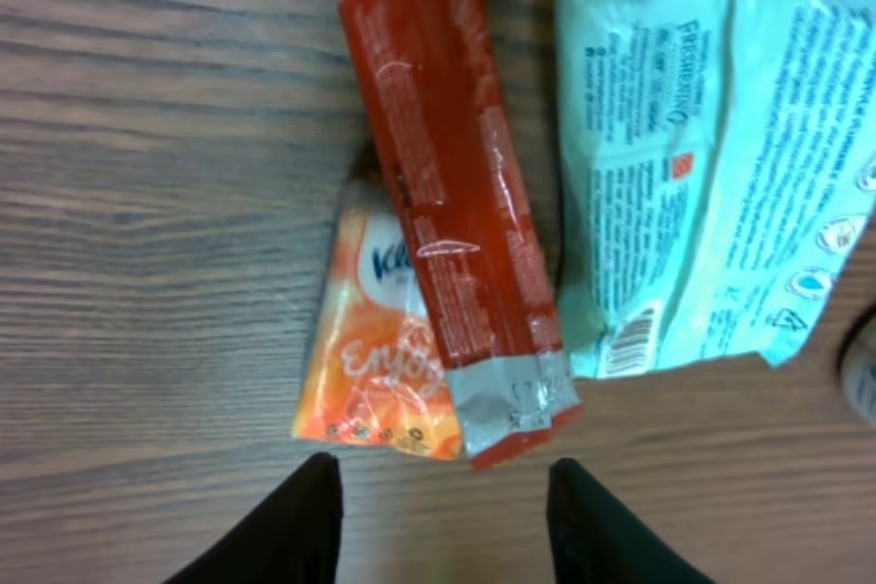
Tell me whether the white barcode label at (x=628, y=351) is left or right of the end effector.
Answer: Going by the photo, right.
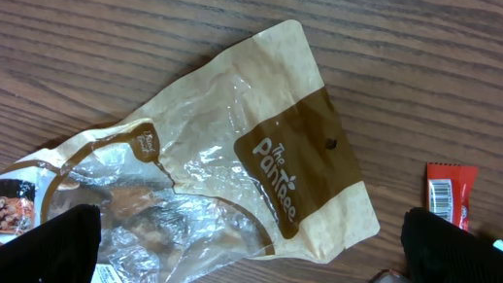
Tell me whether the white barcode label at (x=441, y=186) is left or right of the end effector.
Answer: Going by the photo, right.
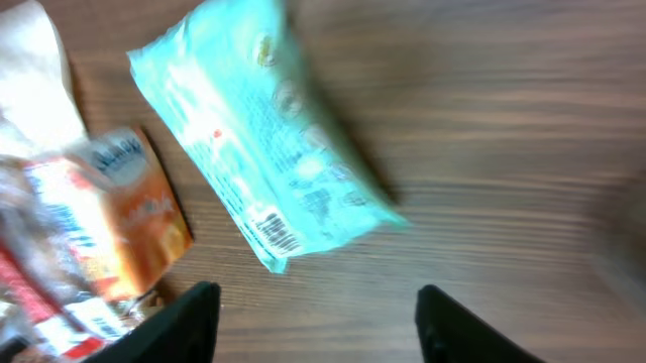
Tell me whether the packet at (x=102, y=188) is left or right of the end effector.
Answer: Going by the photo, left.
